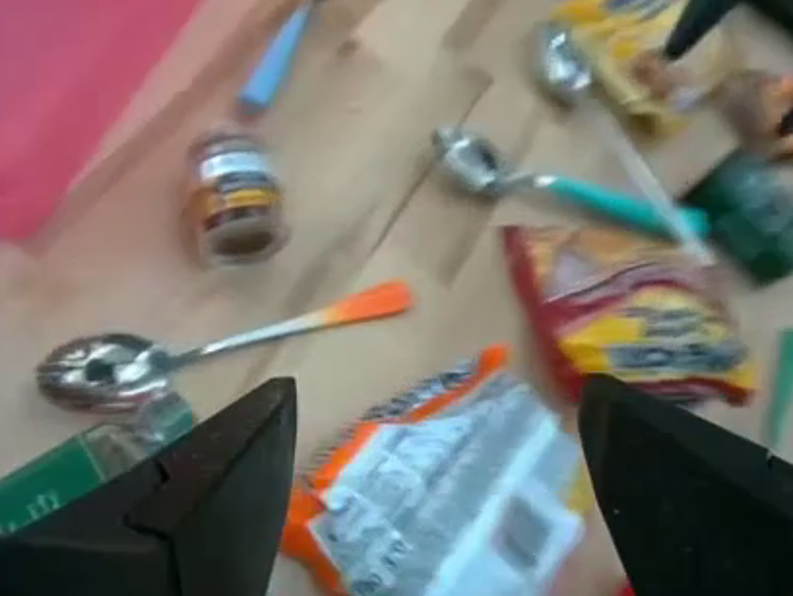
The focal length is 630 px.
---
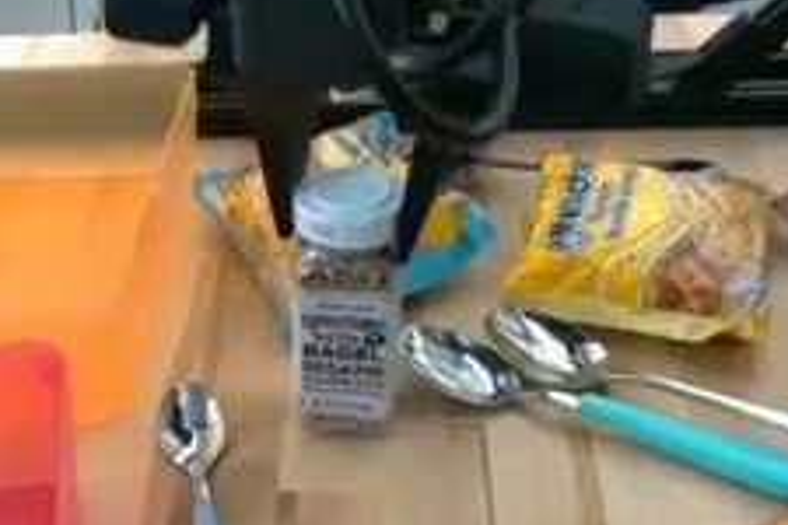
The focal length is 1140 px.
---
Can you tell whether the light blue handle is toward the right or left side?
left
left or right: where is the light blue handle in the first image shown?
left
